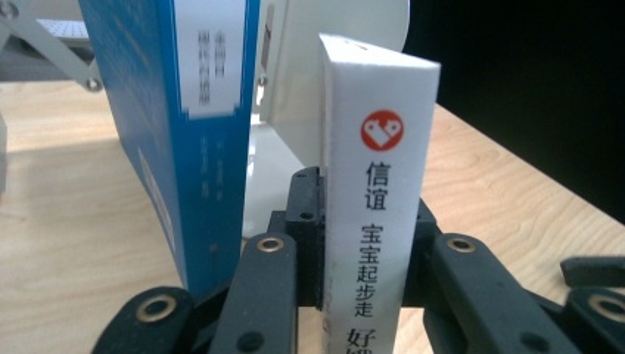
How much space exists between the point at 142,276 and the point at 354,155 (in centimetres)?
17.1

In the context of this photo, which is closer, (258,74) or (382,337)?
(382,337)

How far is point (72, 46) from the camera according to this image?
1511 mm

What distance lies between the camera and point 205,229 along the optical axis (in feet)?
0.464

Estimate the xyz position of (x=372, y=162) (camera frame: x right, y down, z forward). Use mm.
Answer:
(12, -3, 63)

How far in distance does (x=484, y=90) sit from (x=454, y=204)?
751 mm

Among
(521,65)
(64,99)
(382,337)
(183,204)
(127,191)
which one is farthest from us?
(521,65)

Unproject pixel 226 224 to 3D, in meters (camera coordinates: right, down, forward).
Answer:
(-0.039, 0.022, 0.146)

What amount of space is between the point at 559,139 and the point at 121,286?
843mm

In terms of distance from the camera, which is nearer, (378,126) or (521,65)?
(378,126)

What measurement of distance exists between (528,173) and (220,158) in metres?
0.397

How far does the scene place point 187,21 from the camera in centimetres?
8.5

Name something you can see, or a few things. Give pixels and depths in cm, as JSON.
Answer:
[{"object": "upright blue book", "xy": [177, 126], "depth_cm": 10.4}, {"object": "thin white-spined book", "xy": [379, 214], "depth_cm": 6.8}]

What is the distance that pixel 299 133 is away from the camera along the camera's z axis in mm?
287

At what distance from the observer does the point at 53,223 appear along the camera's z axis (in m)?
0.195

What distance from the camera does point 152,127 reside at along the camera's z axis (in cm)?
13.1

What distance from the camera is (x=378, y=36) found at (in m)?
0.195

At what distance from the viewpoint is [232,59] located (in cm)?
9.8
